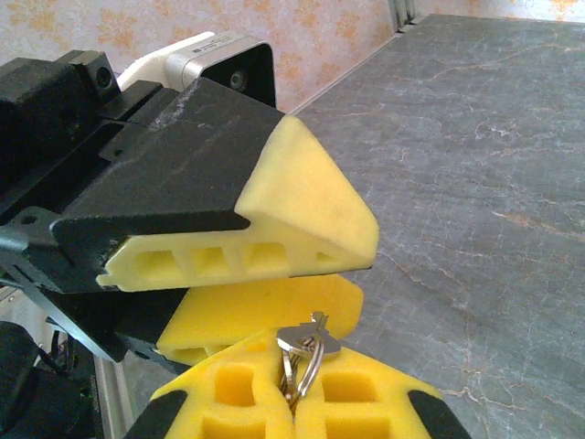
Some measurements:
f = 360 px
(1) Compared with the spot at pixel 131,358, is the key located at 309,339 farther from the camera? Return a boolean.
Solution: false
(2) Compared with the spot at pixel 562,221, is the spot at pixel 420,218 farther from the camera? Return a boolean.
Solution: true
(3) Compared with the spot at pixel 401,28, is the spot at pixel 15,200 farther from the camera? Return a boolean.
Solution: false
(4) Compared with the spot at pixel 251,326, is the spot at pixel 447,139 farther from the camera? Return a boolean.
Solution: true
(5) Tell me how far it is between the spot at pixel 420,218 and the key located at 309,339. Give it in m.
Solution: 0.312
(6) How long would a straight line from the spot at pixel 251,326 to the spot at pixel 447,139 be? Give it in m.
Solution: 0.391
